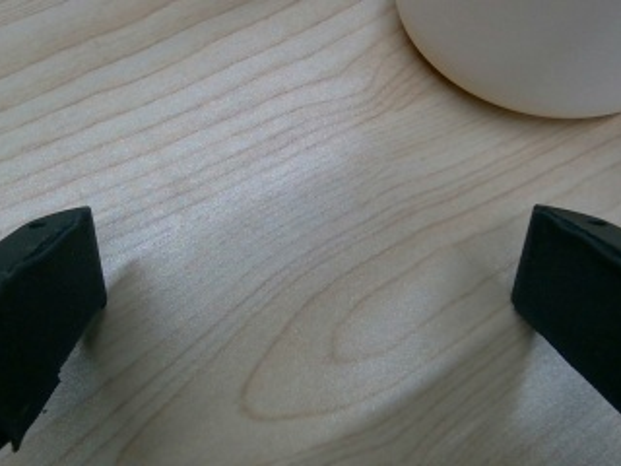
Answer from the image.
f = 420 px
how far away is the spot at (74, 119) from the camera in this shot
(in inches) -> 4.2 in
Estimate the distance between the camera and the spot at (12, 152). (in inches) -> 4.0 in
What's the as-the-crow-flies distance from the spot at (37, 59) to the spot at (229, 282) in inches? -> 3.4 in
